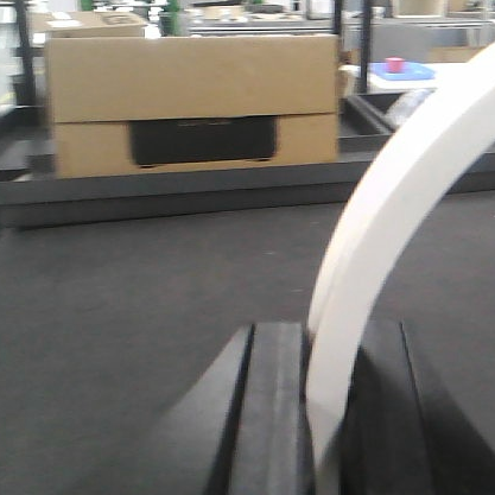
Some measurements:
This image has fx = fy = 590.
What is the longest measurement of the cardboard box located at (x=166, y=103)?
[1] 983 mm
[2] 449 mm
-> 2
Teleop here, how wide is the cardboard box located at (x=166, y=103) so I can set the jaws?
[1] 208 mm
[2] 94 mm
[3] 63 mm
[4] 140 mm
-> 1
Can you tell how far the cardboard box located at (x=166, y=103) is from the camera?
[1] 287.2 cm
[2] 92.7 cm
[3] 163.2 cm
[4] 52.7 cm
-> 2
